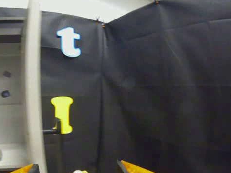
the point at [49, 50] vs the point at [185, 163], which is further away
point at [49, 50]
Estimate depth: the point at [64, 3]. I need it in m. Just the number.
1.141
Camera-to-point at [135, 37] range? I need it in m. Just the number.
1.065
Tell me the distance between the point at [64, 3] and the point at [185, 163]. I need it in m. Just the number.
1.561
